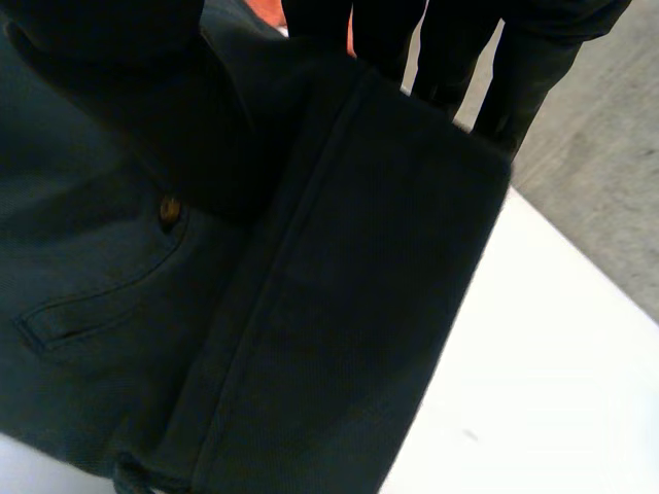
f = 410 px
far object the spot at (543, 112) vs the spot at (534, 417):
The spot at (543, 112).
straight-line distance the spot at (543, 112) to the spot at (631, 322):
13 in.
the spot at (475, 308)-the spot at (566, 155) closer to camera:
The spot at (475, 308).
distance camera to the spot at (629, 297):
22 in.
nearer the camera, the spot at (568, 151) or the spot at (631, 322):
The spot at (631, 322).
estimated 3D distance, the spot at (568, 151) to the spot at (534, 417):
20 in.
